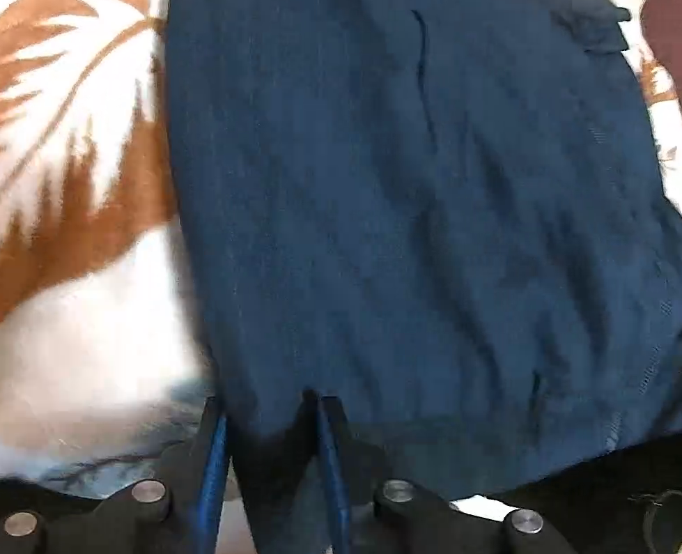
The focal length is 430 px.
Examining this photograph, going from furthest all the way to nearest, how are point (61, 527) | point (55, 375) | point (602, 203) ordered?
1. point (602, 203)
2. point (55, 375)
3. point (61, 527)

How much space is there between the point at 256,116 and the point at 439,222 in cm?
7.6

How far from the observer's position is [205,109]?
12.8 centimetres

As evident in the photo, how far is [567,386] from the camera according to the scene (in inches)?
6.53

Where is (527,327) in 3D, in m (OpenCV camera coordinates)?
(0.077, 0.019, 0.163)

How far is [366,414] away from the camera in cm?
14.1

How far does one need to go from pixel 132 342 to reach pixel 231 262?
0.121ft

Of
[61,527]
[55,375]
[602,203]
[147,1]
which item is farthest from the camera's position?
[602,203]

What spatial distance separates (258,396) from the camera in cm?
11.7

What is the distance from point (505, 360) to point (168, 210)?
0.133 meters

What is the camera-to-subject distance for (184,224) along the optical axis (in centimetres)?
12.0

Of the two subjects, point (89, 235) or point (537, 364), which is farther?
point (537, 364)

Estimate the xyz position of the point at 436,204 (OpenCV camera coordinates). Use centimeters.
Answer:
(3.6, -2.7, 15.8)

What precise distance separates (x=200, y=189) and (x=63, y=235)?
44 mm

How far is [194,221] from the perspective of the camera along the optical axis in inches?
4.74

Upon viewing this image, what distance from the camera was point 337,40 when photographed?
0.523 ft

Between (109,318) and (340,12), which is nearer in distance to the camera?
(109,318)

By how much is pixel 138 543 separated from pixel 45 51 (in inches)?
6.11

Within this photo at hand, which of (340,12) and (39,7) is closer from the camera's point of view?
(39,7)

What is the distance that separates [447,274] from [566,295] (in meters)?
0.063

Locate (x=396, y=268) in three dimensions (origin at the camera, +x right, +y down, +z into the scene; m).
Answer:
(0.020, -0.003, 0.154)

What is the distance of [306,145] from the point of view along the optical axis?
0.146 m

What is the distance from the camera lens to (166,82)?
124 mm
